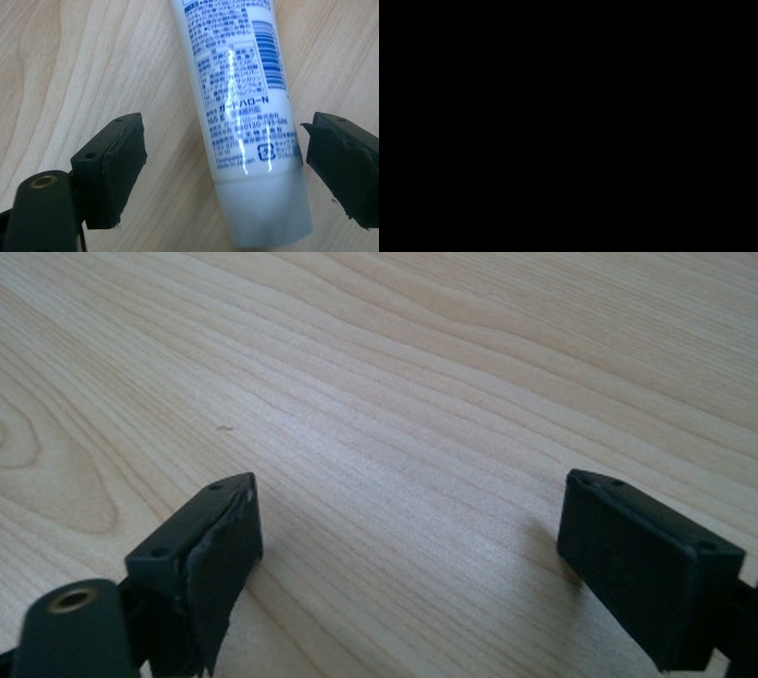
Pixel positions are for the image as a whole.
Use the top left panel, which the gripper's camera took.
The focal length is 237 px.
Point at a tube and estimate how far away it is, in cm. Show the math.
Position in the image: (246, 124)
Edge pixels: (202, 128), (291, 110)
Size in the image = √((291 - 202)² + (128 - 110)²) = 91 px
Physical size ≈ 3.7 cm
Depth = focal length · physical size / size in the image = 237 · 3.7 / 91 = 9.6 cm
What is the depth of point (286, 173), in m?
0.088
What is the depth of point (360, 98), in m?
0.125
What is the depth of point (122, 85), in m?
0.130
